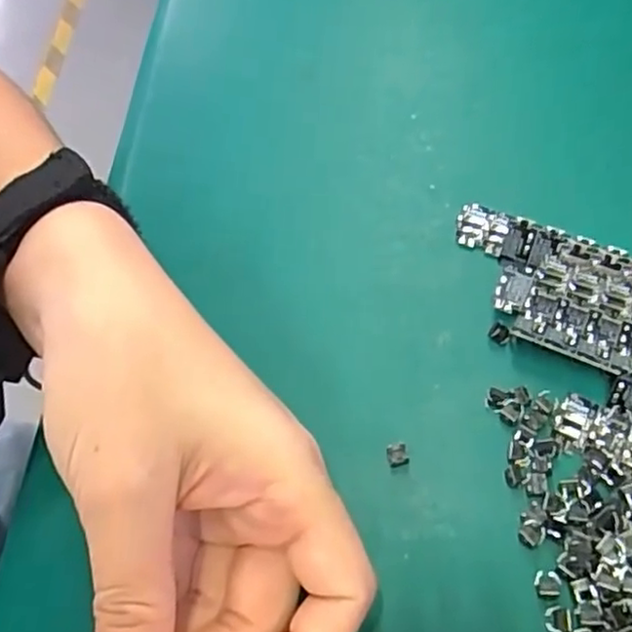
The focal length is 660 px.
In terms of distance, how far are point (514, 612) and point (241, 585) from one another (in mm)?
78

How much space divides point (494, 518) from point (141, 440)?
10.9cm

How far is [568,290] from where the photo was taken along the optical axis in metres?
0.219

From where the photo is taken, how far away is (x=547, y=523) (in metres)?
0.196

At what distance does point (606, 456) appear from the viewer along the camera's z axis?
20.1cm

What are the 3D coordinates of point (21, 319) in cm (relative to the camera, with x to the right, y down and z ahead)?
(-8.7, 0.0, 20.5)

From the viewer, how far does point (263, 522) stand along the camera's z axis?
6.74 inches

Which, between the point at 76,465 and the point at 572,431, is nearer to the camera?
the point at 76,465

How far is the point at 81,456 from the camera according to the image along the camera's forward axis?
16.3 cm

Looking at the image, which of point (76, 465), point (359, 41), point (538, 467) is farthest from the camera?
point (359, 41)

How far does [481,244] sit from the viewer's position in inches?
9.70

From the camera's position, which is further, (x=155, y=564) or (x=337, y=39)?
(x=337, y=39)

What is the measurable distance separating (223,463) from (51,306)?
2.49 inches

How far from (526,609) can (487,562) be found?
0.62 inches

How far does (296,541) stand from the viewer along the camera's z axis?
0.172 m

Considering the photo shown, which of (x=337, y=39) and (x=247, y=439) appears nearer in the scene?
(x=247, y=439)

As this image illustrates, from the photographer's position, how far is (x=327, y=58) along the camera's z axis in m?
0.478

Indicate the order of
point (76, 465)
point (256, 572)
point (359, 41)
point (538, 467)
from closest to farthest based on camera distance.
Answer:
1. point (76, 465)
2. point (256, 572)
3. point (538, 467)
4. point (359, 41)

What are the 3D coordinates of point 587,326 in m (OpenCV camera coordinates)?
(0.092, 0.003, 0.216)

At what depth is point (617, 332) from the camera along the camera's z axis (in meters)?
0.213

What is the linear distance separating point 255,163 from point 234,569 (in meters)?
0.463

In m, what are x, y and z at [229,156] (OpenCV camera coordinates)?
(-0.078, -0.148, 0.602)
